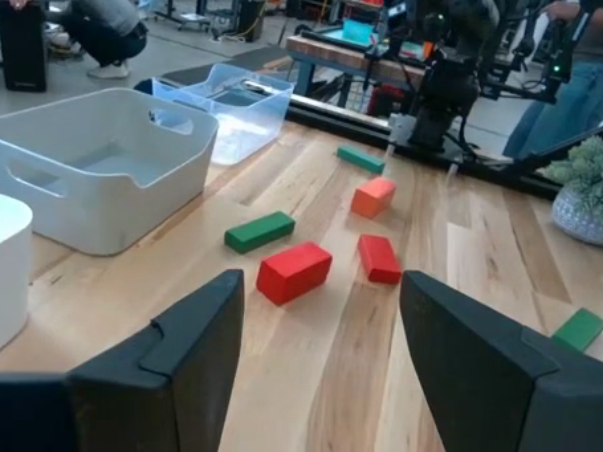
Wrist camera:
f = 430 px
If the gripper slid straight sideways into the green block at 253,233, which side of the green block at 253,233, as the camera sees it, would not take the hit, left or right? Left
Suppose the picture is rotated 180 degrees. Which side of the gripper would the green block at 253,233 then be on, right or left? Right
